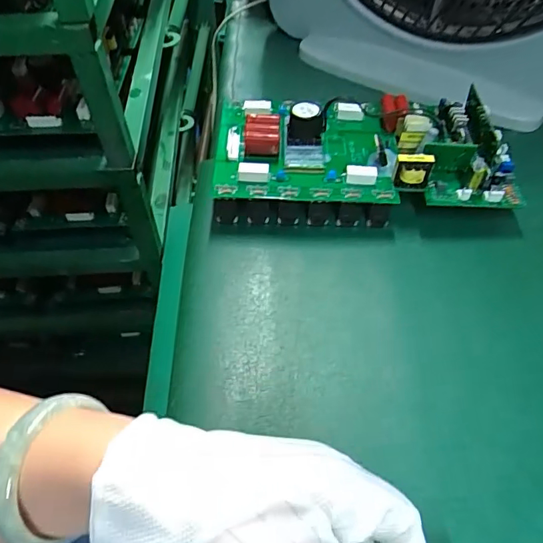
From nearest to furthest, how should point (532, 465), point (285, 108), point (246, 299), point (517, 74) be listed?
point (532, 465) → point (246, 299) → point (285, 108) → point (517, 74)

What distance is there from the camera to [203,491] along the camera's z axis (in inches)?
7.33

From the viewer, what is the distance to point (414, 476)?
0.261m

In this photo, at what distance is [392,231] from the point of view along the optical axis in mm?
370

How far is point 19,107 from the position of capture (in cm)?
41.4

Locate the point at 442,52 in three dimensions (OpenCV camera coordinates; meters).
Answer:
(0.167, -0.214, 0.470)

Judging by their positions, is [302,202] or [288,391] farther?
[302,202]

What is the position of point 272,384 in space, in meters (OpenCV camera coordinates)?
(0.001, 0.068, 0.291)

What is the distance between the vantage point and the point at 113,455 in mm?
194

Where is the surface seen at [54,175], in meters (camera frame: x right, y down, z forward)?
(-0.187, -0.083, 0.416)

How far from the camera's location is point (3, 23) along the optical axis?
0.316 meters

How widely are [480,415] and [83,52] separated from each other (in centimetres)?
34.8

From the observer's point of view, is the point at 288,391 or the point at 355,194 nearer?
the point at 288,391

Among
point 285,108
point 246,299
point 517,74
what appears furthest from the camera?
point 517,74

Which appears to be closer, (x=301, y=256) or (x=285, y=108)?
(x=301, y=256)

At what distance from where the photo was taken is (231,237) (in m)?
0.362

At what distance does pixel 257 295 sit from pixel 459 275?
147 mm

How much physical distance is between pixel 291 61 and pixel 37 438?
45.8 cm

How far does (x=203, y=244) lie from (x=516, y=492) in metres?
0.247

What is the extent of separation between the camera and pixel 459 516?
249mm

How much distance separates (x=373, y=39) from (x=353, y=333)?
0.332 meters

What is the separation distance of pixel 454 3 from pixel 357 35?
0.113 meters

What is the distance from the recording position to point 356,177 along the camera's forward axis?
13.97 inches
